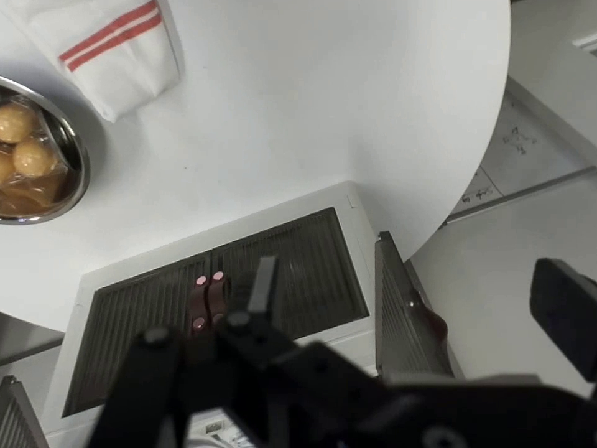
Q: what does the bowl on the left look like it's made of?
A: Shiny metal
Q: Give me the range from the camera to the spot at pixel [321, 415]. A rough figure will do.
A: 8 centimeters
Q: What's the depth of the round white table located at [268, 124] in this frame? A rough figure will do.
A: 69 centimeters
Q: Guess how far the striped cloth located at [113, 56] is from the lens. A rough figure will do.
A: 55 centimeters
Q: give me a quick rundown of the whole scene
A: A white table with a curved edge holds a white cloth with red stripes and a bowl of round yellowish-orange items in clear wrapping. In front is a white unit with dark ribbed panels and dark reddish-brown handles. Part of the black gripper blocks the lower area of the view.
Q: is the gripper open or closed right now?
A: Open, fingers apart
